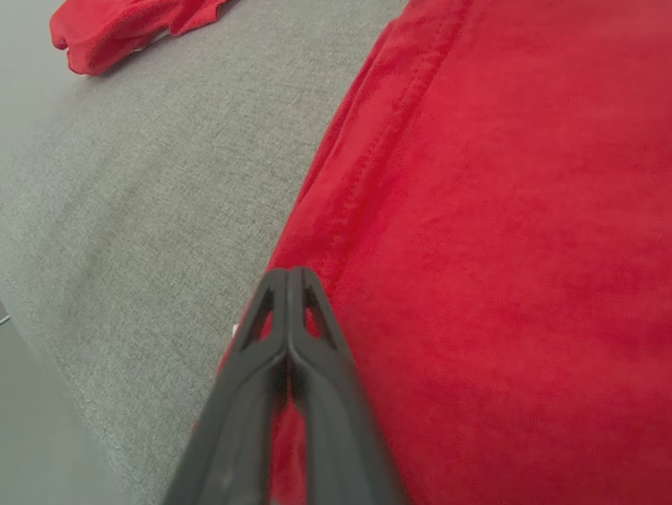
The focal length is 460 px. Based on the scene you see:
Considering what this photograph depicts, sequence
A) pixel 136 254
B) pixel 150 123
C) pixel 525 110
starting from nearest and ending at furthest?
1. pixel 525 110
2. pixel 136 254
3. pixel 150 123

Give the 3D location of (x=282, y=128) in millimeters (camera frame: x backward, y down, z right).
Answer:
(-203, -56, -25)

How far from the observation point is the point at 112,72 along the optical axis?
0.345m

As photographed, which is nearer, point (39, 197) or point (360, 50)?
point (360, 50)

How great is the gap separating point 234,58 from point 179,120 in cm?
5.2

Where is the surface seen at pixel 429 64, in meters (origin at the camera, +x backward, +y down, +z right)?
(-0.136, -0.057, 0.028)

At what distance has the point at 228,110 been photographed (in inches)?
9.18

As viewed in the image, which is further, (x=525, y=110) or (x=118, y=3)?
(x=118, y=3)

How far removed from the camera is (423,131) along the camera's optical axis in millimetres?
129

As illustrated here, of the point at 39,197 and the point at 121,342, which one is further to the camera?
the point at 39,197

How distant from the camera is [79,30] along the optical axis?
332 millimetres

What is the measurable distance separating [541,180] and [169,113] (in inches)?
8.73

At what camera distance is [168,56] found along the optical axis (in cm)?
31.0

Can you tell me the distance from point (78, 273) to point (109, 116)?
134mm

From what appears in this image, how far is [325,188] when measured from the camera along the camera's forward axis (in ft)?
0.411

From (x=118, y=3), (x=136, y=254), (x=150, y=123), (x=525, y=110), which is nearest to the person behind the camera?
(x=525, y=110)

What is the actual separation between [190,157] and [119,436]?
0.133 metres

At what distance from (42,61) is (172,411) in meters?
0.953

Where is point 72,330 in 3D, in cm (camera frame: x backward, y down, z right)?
(-20.0, 3.6, -12.1)

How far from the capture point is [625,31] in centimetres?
12.1

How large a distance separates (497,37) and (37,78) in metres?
0.981

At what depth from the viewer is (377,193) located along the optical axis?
0.410 ft

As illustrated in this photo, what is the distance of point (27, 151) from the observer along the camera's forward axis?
337 mm
